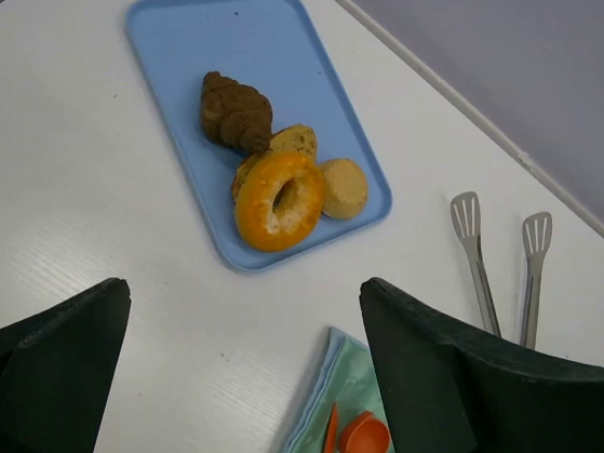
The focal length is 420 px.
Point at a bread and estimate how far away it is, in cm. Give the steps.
Pixel: (345, 186)
Edges: (342, 158), (346, 219)
Size in pixels = sqrt((346 - 342)^2 + (219 - 158)^2) = 61 px
Actual size: about 6.3 cm
Depth = focal length * actual size / size in pixels = 420 * 6.3 / 61 = 43.4 cm
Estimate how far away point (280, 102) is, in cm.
47.0
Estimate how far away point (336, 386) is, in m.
0.396
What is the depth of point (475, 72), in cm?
57.1
